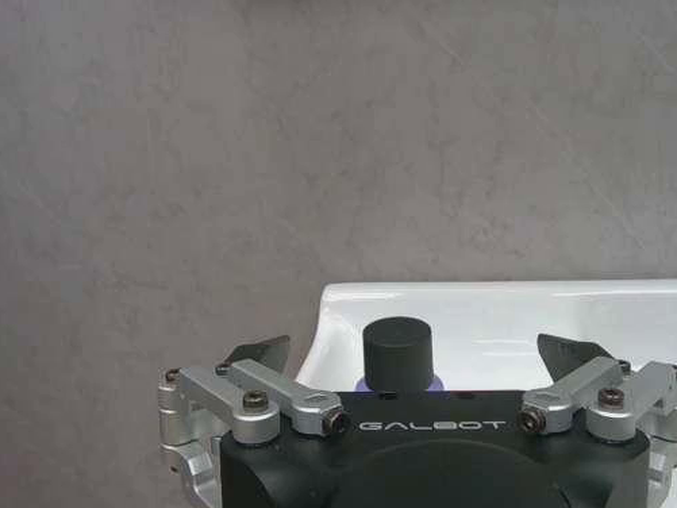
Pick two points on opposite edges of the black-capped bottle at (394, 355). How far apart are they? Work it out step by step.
True span ≈ 3.2 cm
Edges: (364, 356), (432, 354)
Apparent span = √((432 - 364)² + (356 - 354)²) = 68 px
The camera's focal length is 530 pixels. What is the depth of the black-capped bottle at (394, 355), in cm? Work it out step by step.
Depth = focal length · true span / apparent span = 530 · 3.2 / 68 = 24.9 cm
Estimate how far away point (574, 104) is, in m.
0.415
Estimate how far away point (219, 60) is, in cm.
43.9
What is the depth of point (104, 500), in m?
0.582
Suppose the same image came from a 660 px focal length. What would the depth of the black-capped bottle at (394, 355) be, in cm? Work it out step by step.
Depth = focal length · true span / apparent span = 660 · 3.2 / 68 = 31.1 cm
